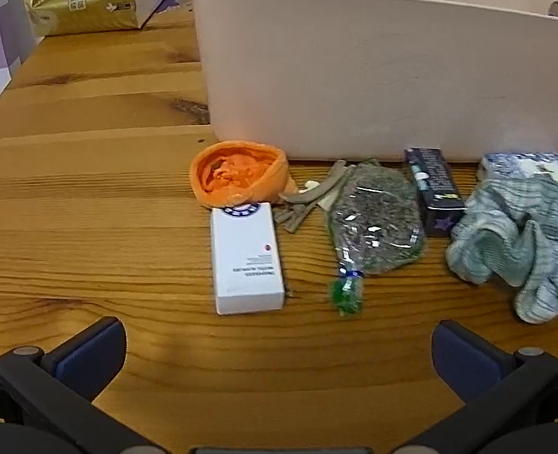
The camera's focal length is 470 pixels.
Out of the point at (116, 130) and the point at (430, 4), which one is the farther away?
=> point at (116, 130)
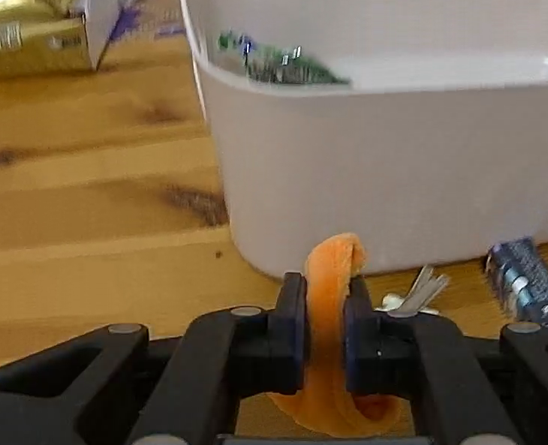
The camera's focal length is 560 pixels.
Out of the point at (118, 236) and the point at (281, 365), which one is the farther away?
=> point at (118, 236)
